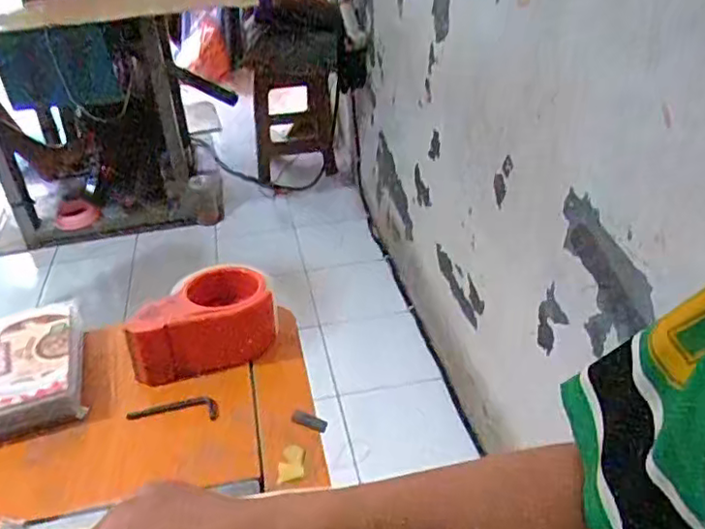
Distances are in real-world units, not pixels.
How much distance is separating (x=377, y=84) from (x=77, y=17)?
3.942 ft

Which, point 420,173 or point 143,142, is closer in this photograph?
point 420,173

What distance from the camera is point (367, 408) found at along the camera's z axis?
5.622 ft

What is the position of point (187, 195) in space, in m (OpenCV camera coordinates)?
(-0.739, -0.310, 2.765)

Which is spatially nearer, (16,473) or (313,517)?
(313,517)

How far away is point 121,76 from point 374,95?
1.059 meters

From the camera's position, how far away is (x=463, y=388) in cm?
160.3

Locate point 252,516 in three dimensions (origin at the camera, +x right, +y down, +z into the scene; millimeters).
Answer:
(-64, 161, 396)

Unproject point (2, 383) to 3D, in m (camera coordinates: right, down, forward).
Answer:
(-0.307, 0.104, 0.535)

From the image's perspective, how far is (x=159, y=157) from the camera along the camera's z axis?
2.701 m

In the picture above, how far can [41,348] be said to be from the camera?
575 mm

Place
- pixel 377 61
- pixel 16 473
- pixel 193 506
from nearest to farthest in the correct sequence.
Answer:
pixel 193 506 → pixel 16 473 → pixel 377 61

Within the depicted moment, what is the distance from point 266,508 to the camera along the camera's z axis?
40.4 centimetres

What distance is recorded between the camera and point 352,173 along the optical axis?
283.7cm

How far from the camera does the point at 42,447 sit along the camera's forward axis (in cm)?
51.6

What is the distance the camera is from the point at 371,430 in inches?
67.71

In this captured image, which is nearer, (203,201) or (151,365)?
(151,365)

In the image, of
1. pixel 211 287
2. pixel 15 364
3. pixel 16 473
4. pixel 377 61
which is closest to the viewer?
pixel 16 473

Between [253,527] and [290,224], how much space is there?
101.47 inches

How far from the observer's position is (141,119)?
8.676 ft

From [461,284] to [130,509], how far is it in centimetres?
118.5

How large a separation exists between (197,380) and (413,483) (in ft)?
0.722

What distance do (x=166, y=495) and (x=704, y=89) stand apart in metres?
0.784
